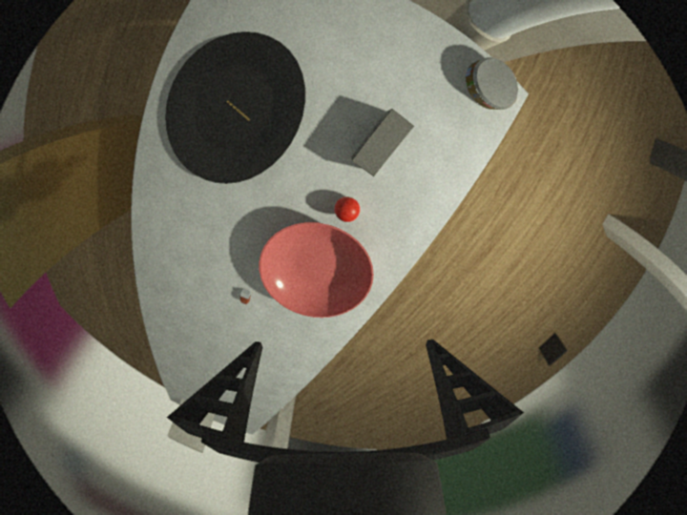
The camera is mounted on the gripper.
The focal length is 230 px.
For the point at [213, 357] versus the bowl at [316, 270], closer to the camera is the bowl at [316, 270].
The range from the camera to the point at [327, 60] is 24.6 cm.
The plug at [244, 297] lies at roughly 45.4 cm from the camera.
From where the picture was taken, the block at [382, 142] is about 26.9 cm away.
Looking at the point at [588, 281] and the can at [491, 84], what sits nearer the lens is the can at [491, 84].
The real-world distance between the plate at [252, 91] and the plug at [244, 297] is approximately 38.9 cm.
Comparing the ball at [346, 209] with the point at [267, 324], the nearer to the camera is the ball at [346, 209].
